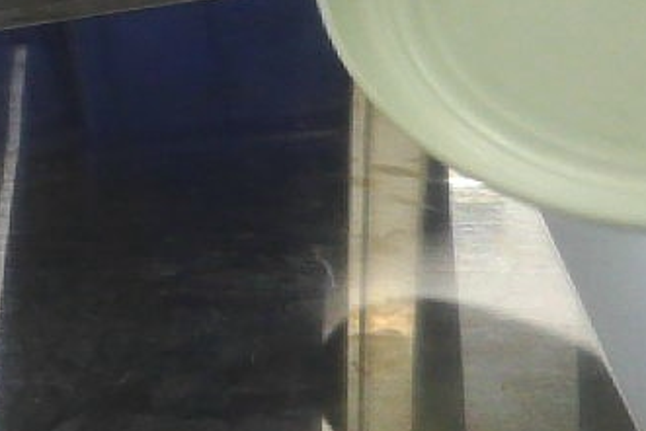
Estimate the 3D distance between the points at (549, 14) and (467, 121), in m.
0.046
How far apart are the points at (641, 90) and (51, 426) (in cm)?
19.8
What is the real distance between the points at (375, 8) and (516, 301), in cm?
11.2
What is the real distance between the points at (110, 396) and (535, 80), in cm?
16.1
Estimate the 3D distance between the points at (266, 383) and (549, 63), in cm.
13.1
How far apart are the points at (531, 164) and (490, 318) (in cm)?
7.0
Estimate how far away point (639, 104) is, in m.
0.280
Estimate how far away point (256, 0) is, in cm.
80.6
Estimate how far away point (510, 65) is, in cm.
30.0
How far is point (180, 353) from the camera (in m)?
0.310
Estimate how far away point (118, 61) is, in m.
0.865
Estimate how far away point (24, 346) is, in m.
0.314
